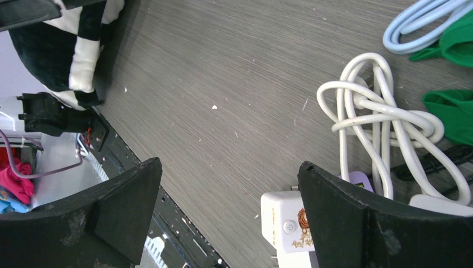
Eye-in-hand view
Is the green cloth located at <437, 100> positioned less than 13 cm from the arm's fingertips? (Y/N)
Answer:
N
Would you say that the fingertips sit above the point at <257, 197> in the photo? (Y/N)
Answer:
Y
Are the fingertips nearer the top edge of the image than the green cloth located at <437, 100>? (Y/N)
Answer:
N
